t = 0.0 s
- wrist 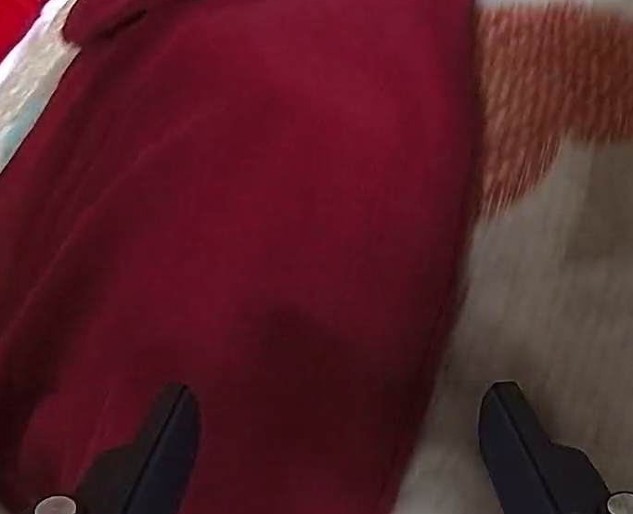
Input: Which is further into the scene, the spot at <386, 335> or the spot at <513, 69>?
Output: The spot at <513, 69> is more distant.
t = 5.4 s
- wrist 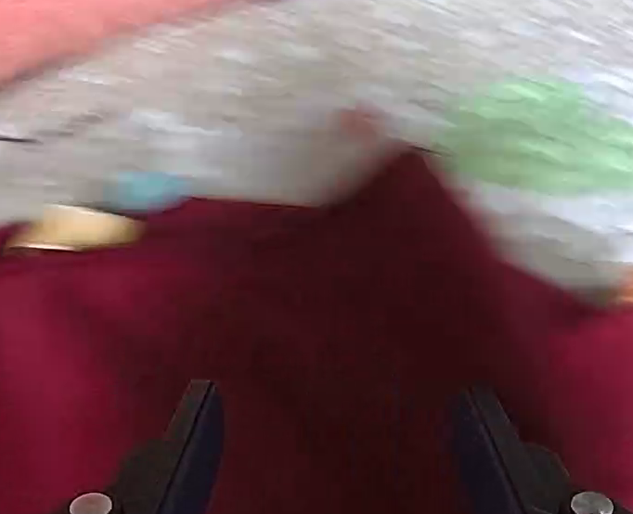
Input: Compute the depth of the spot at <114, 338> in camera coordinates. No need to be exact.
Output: Roughly 19 cm from the viewpoint.
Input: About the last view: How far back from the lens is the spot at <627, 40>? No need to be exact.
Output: It's roughly 26 cm from the lens.
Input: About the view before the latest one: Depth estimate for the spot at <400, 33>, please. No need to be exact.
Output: 19 cm.
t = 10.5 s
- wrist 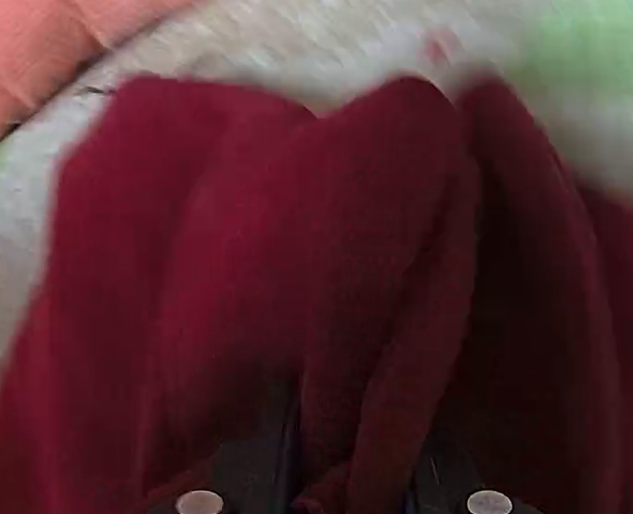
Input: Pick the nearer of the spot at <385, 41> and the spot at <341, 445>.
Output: The spot at <341, 445> sits closer.
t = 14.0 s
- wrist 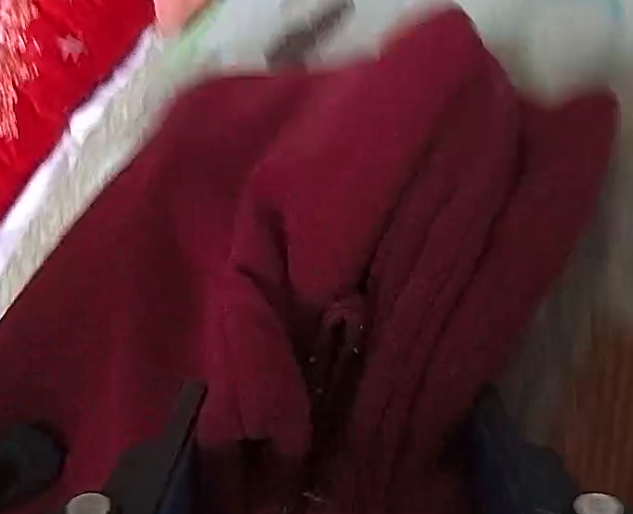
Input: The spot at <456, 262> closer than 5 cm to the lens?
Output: No.
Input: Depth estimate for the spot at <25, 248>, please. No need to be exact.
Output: 51 cm, roughly.
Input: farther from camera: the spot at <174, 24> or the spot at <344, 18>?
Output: the spot at <174, 24>
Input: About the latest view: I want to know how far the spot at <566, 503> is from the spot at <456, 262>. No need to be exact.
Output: About 6 cm apart.
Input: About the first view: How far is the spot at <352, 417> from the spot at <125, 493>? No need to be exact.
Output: About 7 cm, straight-line.
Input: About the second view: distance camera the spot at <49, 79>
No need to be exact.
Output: 34 cm.
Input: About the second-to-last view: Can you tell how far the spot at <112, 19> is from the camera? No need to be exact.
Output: Approximately 35 cm.
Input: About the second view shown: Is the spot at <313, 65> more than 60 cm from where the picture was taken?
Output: No.
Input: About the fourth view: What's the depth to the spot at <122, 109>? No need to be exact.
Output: The spot at <122, 109> sits about 57 cm away.
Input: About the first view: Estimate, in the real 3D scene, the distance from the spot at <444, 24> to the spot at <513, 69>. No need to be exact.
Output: Close to 3 cm.
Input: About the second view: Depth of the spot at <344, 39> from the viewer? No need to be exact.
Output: The depth is 31 cm.
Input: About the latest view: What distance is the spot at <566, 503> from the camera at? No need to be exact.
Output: Approximately 7 cm.
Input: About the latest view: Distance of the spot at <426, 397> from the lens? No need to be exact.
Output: Maybe 11 cm.
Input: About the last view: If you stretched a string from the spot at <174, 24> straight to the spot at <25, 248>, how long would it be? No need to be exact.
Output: About 27 cm apart.
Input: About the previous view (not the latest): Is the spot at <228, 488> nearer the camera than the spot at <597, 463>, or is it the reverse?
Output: The spot at <228, 488> is closer to the camera.
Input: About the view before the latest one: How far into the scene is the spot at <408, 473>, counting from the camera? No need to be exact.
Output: About 8 cm.
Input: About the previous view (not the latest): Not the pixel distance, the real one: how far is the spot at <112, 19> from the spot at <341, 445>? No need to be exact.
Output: Approximately 35 cm.
